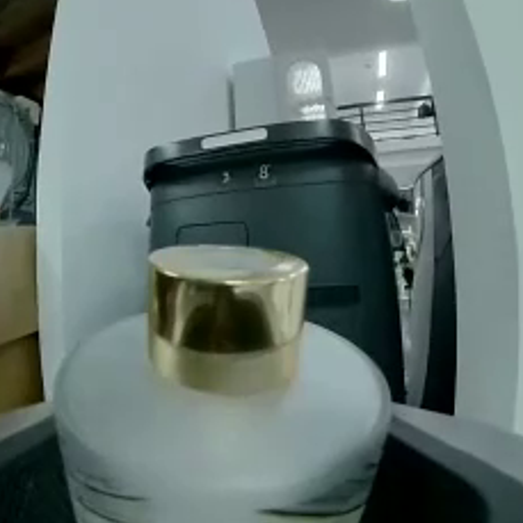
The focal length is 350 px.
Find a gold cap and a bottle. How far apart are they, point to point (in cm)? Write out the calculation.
Gold cap: at (222, 304), depth ≈ 5.5 cm
Bottle: at (222, 425), depth ≈ 5.5 cm
Gap in the image plane ≈ 2.1 cm
Depth gap = 5.5 - 5.5 = 0.0 cm
Distance = sqrt(gap in the image plane^2 + depth gap^2) = sqrt(2.1^2 + 0.0^2) = 2.1 cm
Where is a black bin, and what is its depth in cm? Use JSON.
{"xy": [304, 190], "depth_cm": 64.2}
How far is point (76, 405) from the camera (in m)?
0.061
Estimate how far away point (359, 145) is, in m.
0.615
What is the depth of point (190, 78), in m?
1.407
